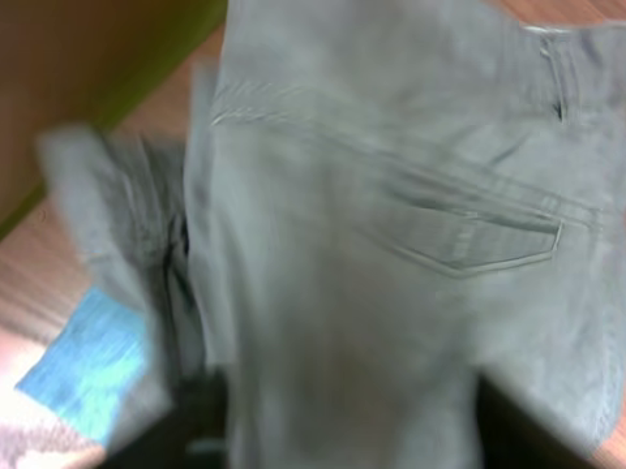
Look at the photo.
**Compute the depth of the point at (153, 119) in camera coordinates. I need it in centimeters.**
30.3 centimeters

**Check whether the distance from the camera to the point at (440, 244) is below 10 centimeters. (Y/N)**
N

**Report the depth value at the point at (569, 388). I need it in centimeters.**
28.2 centimeters

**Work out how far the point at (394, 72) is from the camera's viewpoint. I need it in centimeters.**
27.3 centimeters

